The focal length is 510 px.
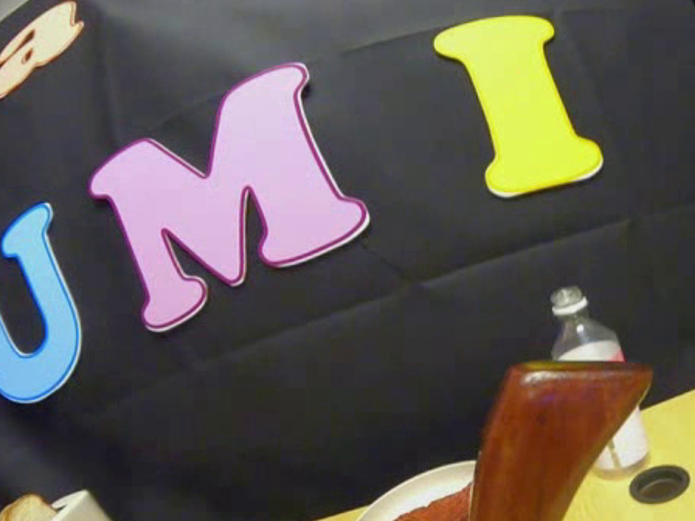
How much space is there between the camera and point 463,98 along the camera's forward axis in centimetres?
61.4

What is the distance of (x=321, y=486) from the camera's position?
636mm

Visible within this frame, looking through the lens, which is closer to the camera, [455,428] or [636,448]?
[636,448]

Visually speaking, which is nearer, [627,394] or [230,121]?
[627,394]

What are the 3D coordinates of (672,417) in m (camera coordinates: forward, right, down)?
(0.387, 0.314, 0.165)

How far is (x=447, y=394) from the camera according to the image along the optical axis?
60.6 cm

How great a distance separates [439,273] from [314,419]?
0.892ft

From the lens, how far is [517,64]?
0.605 metres

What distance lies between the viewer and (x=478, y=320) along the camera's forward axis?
1.972 feet

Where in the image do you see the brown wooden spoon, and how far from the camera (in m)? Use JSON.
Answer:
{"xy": [528, 484], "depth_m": 0.081}

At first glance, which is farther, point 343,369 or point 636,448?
point 343,369

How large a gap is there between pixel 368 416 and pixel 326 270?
0.220 meters

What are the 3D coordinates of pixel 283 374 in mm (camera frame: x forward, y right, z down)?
(643, -89, 164)

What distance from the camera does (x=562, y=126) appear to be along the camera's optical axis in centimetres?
59.1

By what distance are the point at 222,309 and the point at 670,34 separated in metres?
0.783

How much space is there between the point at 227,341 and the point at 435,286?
0.943ft

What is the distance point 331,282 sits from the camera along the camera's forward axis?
2.074 ft

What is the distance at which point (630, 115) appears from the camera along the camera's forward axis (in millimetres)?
578

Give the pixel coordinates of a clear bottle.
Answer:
(579, 341)
